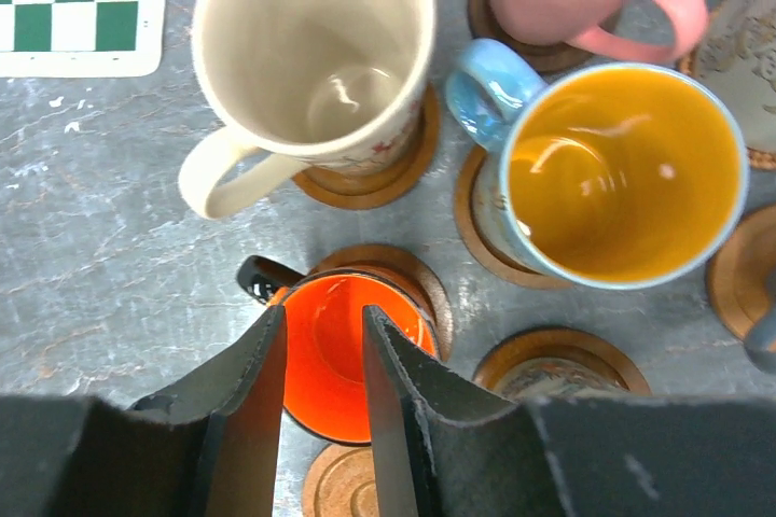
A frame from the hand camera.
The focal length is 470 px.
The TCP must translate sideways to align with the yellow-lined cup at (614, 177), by 16 cm to the right.
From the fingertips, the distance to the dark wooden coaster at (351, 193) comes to 17 cm.
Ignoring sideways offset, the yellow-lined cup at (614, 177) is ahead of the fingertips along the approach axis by 12 cm.
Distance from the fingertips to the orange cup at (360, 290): 15 cm.
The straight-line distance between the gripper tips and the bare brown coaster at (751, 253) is 27 cm.
